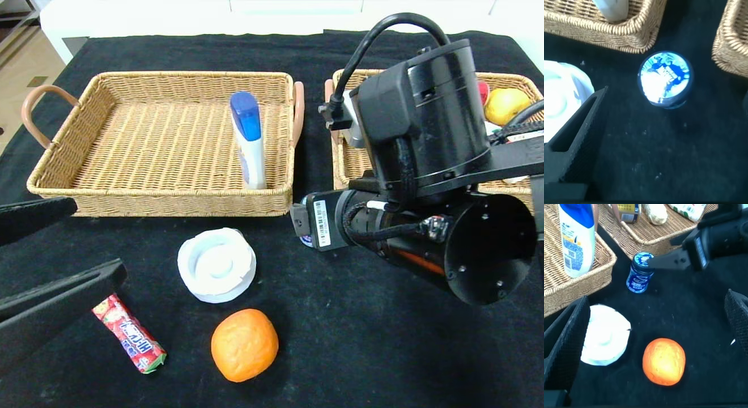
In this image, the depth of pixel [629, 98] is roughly 23.8 cm.
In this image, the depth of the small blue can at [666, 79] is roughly 14.7 cm.
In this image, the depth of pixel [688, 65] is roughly 14.6 cm.
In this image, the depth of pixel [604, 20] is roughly 24.5 cm.
